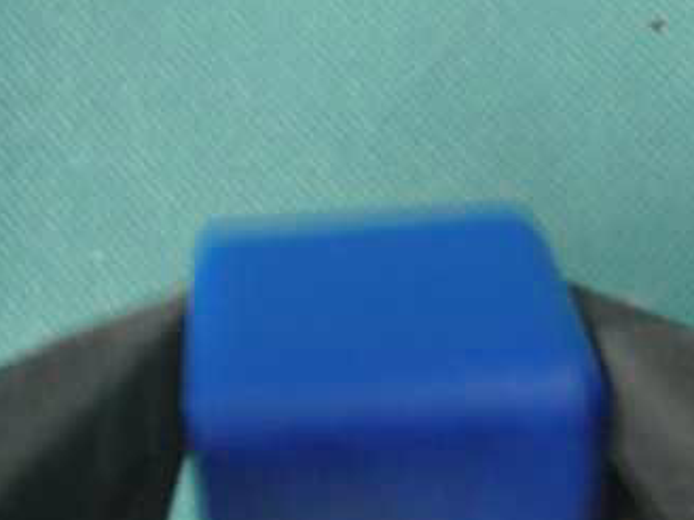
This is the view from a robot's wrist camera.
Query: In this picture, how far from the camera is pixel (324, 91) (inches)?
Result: ~8.6 in
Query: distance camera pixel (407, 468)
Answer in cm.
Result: ~12.3 cm
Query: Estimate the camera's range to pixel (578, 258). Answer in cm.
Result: ~20.8 cm
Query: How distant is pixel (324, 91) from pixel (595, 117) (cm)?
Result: ~4.3 cm
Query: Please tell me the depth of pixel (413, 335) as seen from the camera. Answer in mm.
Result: ~127 mm
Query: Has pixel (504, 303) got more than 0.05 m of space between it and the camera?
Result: yes
